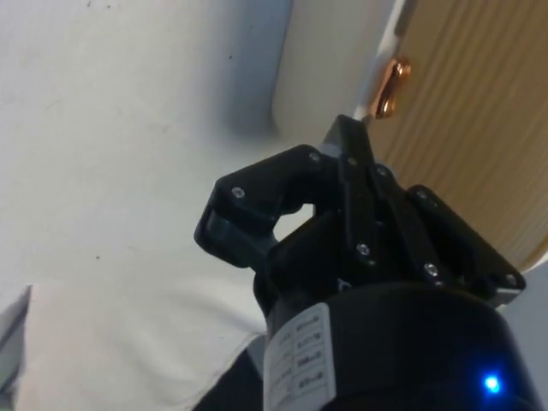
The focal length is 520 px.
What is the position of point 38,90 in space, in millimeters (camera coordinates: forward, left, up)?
(396, 179, 94)

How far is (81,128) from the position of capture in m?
0.437

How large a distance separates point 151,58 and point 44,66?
0.265 feet

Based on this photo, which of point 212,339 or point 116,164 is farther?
point 212,339

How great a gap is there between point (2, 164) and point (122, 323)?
29.8cm

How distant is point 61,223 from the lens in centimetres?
49.9

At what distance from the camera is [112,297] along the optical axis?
61.7 cm

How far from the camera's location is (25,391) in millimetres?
649

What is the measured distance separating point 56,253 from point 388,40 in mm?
376

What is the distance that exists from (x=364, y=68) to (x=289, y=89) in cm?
13.4

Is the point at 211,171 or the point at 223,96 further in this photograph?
the point at 211,171

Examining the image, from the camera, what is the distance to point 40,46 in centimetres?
37.5

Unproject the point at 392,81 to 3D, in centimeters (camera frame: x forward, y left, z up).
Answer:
(34.6, -7.7, 8.8)

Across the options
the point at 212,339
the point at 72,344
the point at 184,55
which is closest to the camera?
the point at 184,55

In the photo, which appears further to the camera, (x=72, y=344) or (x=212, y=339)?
(x=212, y=339)

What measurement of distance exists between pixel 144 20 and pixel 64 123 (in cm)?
10.6

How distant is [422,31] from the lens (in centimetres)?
32.4

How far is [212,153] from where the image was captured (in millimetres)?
532

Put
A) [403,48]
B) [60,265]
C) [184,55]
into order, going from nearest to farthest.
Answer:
[403,48], [184,55], [60,265]

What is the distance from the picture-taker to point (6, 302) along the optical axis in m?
0.536

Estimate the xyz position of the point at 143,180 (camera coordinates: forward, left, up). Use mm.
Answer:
(511, 130, 34)

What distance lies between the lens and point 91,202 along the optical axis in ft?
1.634

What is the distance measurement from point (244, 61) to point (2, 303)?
344 millimetres
